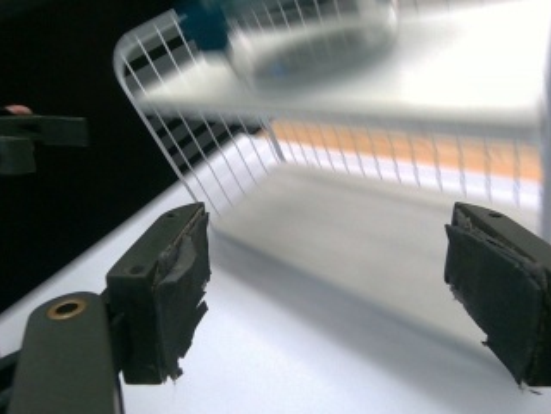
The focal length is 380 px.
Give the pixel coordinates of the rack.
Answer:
[191,145]

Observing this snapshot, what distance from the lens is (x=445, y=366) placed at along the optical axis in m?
0.274

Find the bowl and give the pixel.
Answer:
[310,38]

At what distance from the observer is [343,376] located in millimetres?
299

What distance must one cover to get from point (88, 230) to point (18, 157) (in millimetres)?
1093

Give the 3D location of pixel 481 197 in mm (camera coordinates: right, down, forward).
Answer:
(208, -10, 365)

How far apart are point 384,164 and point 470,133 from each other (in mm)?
306

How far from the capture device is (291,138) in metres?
0.624

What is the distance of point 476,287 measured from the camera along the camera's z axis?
8.5 cm

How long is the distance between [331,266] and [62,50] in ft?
3.638

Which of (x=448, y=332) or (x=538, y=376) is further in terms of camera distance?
(x=448, y=332)

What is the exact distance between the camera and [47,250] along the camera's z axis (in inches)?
47.74

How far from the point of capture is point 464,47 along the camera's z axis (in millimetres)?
214

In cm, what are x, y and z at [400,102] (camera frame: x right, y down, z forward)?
(6.5, -5.4, 19.1)

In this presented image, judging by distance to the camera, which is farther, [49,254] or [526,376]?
[49,254]

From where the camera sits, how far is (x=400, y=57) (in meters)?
0.232

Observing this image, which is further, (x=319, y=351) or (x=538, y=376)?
(x=319, y=351)

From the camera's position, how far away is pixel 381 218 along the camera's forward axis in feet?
1.300

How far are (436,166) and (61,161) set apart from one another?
44.35 inches
